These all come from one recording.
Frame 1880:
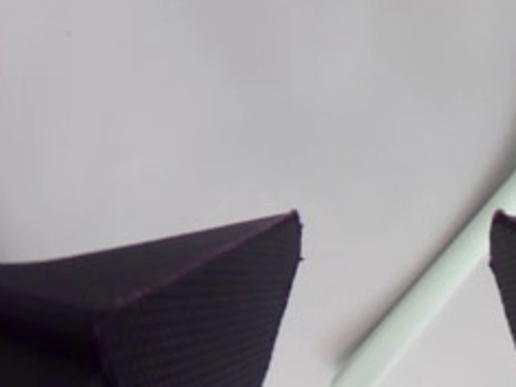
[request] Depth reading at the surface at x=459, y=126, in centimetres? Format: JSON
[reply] {"value_cm": 12.1}
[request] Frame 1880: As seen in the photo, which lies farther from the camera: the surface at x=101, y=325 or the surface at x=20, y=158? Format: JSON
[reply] {"value": "surface at x=20, y=158"}
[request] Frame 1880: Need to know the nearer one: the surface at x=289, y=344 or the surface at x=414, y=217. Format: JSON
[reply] {"value": "surface at x=414, y=217"}
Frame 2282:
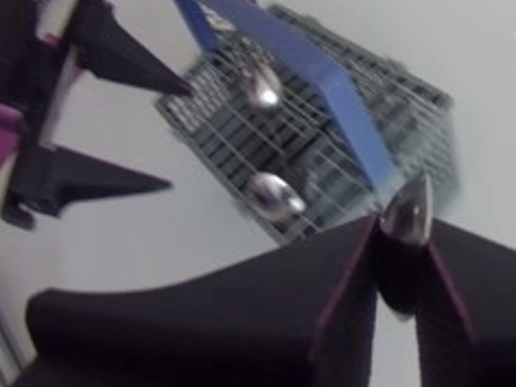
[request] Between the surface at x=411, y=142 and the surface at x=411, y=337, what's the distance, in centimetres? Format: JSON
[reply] {"value_cm": 15.5}
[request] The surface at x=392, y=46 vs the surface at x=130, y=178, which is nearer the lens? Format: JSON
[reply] {"value": "surface at x=130, y=178"}
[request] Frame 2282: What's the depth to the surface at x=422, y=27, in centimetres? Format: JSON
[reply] {"value_cm": 51.3}
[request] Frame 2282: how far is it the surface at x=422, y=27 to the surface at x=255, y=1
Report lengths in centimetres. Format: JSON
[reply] {"value_cm": 24.4}
